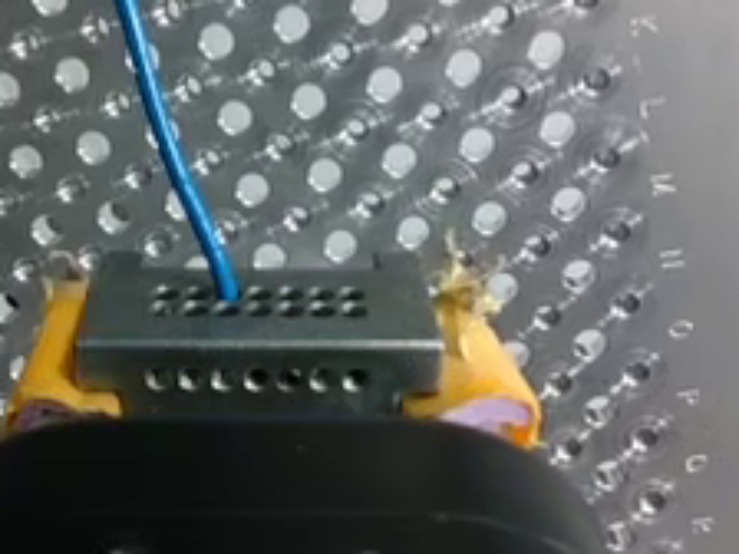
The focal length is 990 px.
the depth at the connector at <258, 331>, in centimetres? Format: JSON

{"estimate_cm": 11.9}

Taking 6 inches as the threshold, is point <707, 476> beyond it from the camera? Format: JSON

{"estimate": true}

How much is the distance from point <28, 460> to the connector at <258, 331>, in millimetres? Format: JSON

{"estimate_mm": 41}

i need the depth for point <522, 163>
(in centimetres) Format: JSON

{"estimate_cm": 26.2}

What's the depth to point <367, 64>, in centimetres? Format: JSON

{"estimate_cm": 25.2}

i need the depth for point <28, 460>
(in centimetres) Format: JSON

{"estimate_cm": 8.2}

